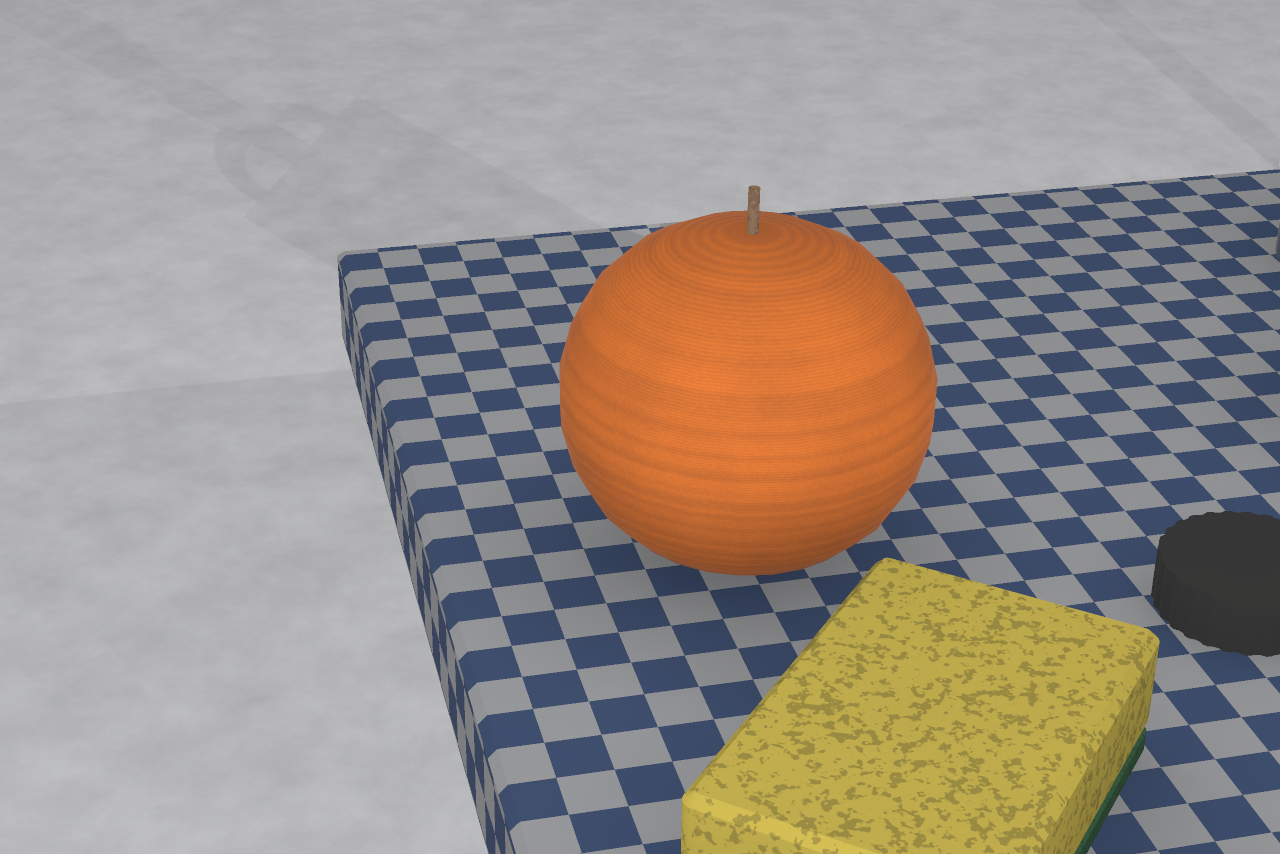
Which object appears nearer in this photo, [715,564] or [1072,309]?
[715,564]

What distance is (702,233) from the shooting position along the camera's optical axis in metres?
0.47

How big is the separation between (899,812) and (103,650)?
57.02 inches

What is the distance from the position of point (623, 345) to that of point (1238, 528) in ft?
0.47

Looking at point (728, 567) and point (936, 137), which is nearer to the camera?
point (728, 567)

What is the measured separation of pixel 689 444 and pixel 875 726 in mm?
80

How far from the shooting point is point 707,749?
17.19 inches

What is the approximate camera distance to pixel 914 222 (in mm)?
668

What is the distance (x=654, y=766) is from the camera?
0.43 m

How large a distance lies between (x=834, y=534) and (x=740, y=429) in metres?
0.04

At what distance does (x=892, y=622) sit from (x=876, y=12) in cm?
283.2

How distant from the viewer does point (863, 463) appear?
457mm

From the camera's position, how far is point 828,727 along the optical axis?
0.40 m

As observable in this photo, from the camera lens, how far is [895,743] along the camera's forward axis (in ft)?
1.29

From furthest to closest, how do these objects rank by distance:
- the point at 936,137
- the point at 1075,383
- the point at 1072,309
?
the point at 936,137
the point at 1072,309
the point at 1075,383

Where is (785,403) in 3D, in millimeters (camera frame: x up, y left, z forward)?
(5, -29, 447)

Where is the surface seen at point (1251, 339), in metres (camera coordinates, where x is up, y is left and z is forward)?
(0.024, -0.166, 0.600)

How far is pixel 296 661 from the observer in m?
1.73

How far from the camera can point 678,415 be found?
450 millimetres

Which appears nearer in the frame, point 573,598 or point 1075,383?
point 573,598

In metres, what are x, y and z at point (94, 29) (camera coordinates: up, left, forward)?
(0.551, 0.757, 3.072)

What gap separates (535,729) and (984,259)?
260 mm

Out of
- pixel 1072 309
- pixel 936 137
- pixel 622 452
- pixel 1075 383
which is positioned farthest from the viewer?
pixel 936 137
